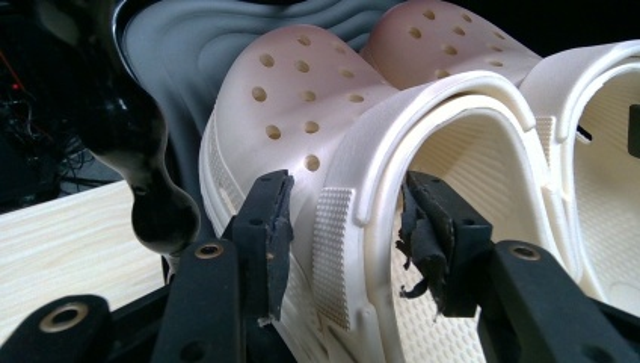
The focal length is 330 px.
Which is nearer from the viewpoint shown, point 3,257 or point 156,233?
point 156,233

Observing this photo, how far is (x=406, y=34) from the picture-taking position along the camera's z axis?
19.4cm

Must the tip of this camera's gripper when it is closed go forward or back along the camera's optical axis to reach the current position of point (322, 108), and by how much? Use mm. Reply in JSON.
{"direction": "forward", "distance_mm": 42}

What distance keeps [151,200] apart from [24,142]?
1651mm

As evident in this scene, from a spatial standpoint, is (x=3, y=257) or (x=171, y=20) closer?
(x=171, y=20)

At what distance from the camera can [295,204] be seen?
10.7 cm

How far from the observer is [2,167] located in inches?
46.62

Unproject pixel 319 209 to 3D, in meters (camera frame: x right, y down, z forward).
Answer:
(0.000, 0.008, 0.092)

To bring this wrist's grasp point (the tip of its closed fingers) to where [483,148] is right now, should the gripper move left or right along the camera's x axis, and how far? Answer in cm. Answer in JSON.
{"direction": "right", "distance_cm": 4.8}

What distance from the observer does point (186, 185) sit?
0.194 meters

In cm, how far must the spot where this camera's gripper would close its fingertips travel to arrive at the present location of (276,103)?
6.8

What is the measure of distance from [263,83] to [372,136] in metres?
0.095

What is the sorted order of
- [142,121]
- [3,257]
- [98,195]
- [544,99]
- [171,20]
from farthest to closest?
[98,195] > [3,257] > [171,20] > [544,99] > [142,121]

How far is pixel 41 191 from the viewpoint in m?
1.259

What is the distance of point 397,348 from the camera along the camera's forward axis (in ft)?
0.267

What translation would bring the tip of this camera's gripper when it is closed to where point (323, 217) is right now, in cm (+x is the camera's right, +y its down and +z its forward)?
(-0.9, 0.8, -2.2)

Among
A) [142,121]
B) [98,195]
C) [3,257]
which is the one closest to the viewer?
[142,121]

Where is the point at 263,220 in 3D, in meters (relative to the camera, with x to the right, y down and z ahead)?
(-0.013, 0.009, 0.077)

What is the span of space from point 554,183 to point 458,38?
0.378 ft

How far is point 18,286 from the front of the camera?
0.309 metres

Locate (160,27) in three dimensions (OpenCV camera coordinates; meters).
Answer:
(-0.112, -0.108, 0.228)

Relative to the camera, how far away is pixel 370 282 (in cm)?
8.1

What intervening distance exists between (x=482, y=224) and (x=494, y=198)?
57mm

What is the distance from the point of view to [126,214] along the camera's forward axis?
0.379 m

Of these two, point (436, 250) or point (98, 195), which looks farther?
point (98, 195)

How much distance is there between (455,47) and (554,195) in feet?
0.366

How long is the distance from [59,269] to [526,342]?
401 millimetres
